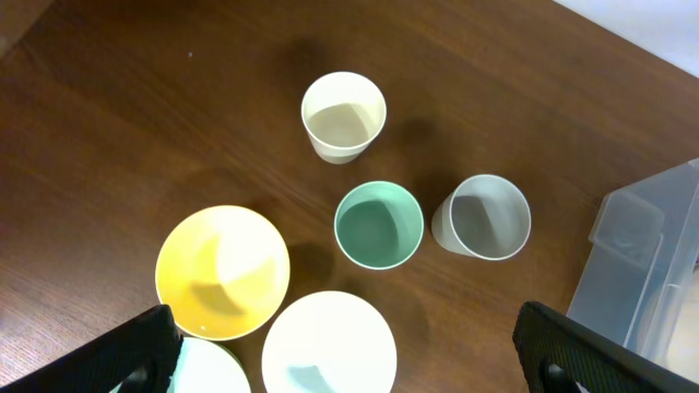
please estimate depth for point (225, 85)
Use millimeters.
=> 410mm
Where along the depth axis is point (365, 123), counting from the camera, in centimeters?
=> 38.4cm
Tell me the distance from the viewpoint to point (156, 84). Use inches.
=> 15.8in
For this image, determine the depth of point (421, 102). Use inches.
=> 16.8in
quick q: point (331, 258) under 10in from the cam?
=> no
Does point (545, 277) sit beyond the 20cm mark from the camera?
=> yes
